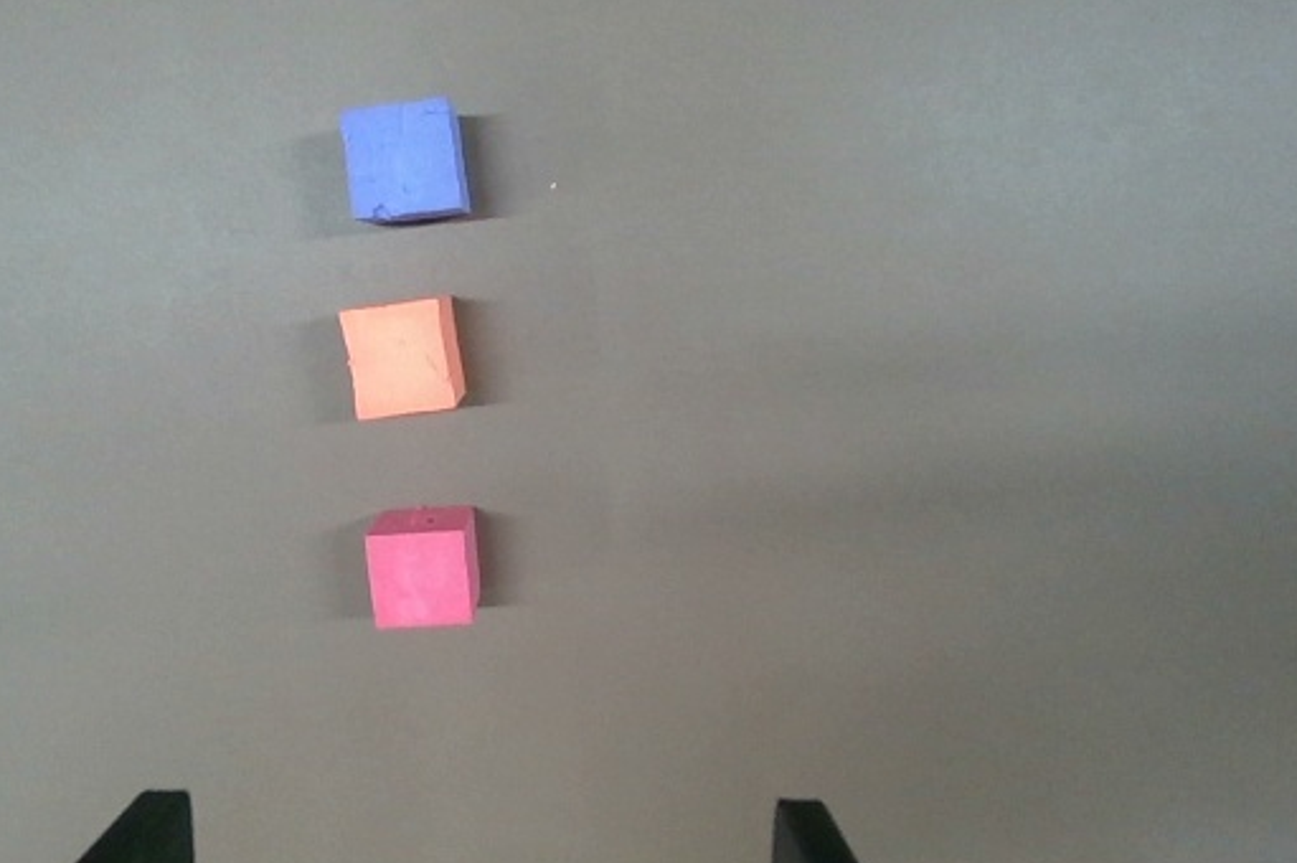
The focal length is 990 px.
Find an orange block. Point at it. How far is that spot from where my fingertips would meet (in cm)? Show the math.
Where the fingertips would meet: at (484, 854), depth ≈ 16.4 cm
Orange block: at (404, 364), depth ≈ 56.2 cm
Forward = object depth - fingertip depth = 56.2 - 16.4 = 39.8 cm
Right of the fingertips ≈ -7.0 cm
Down from the fingertips ≈ -13.0 cm
Straight-line distance = √(forward² + right² + down²) = √(39.8² + (-7.0)² + (-13.0)²) = 42.5 cm
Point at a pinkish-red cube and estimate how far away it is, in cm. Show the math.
Pixel: (422, 549)
Edges: (419, 508), (425, 625)
Apparent size = √((425 - 419)² + (625 - 508)²) = 117 px
Physical size ≈ 7.3 cm
Depth = focal length × physical size / apparent size = 990 × 7.3 / 117 = 61.8 cm
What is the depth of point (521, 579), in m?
0.652
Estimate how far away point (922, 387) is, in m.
0.621
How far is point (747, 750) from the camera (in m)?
0.675
